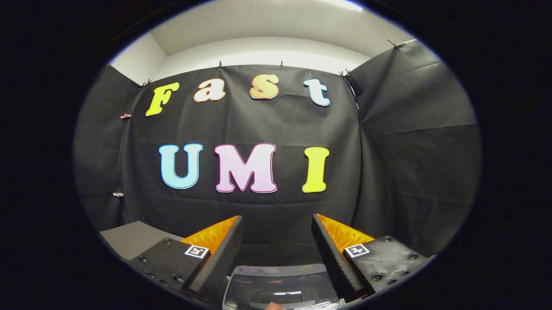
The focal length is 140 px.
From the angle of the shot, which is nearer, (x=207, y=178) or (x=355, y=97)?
(x=207, y=178)

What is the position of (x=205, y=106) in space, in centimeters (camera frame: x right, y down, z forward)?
(-45.9, -36.3, 71.2)

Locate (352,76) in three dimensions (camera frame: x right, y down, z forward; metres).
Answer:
(0.568, -0.727, 0.787)

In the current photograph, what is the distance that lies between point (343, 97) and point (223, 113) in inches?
33.30

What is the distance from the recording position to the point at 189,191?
66.9 centimetres

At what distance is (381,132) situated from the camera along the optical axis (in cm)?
66.5

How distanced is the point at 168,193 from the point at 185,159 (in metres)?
0.292

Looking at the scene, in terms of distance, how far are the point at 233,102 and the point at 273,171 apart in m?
0.524

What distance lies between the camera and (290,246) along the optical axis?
0.743 metres

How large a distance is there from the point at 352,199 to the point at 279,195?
509 millimetres

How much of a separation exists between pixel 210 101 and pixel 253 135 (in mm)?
389

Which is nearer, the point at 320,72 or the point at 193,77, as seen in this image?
the point at 193,77

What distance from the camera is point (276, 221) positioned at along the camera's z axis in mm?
743

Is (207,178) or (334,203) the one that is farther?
(334,203)

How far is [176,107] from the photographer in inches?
26.41

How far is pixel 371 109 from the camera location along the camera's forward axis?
709 mm

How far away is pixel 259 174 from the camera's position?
74.5 centimetres

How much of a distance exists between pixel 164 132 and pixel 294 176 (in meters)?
0.895

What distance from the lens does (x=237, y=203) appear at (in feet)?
2.351

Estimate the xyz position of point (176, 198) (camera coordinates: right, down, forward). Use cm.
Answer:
(-64.4, 29.6, 64.6)

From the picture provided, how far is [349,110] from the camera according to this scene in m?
0.854
